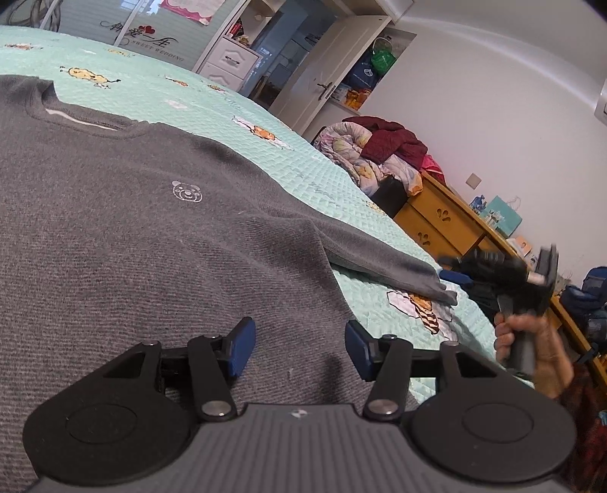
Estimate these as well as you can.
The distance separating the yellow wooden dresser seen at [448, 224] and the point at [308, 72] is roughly 2.27 m.
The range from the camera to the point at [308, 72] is 2.48 m.
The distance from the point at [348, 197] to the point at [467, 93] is 1.81 m.
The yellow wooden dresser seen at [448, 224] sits 1.18 m from the camera.
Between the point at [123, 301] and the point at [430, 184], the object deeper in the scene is the point at [430, 184].
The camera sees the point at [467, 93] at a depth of 1.55 m.
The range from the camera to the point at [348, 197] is 0.61 m.
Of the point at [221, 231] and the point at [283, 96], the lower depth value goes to the point at [221, 231].
